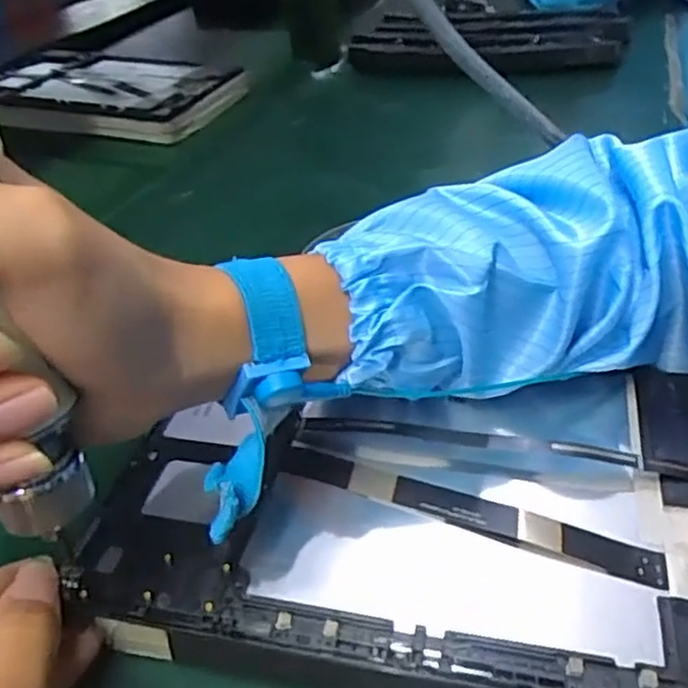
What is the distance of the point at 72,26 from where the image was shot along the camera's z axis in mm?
1111

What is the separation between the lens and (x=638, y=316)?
0.887 feet

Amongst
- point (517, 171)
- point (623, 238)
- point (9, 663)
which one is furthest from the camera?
point (517, 171)

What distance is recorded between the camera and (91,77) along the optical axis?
71.1 centimetres

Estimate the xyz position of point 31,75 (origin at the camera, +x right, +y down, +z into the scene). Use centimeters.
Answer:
(-31.3, -27.0, 71.5)

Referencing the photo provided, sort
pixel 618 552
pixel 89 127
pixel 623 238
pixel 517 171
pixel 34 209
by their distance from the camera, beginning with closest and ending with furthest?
pixel 34 209 → pixel 618 552 → pixel 623 238 → pixel 517 171 → pixel 89 127

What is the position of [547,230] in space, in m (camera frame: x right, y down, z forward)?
(0.077, -0.043, 0.259)

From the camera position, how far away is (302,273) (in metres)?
0.237

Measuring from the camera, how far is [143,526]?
0.840 ft

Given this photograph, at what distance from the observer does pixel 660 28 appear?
3.183 ft

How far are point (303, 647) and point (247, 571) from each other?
0.113 ft

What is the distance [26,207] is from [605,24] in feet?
2.529

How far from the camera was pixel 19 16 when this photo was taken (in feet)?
3.331

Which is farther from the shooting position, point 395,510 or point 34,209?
point 395,510

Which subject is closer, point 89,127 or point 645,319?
point 645,319

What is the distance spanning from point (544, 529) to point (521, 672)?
0.052 meters

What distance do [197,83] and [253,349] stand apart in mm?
533

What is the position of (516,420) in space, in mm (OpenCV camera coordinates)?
(75, 33, 298)

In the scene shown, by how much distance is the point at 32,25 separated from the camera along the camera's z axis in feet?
3.333

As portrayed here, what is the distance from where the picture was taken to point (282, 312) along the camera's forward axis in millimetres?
227

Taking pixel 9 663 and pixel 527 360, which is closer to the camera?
pixel 9 663

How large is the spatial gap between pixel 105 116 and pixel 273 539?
51.3cm

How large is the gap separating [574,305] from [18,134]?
0.604m
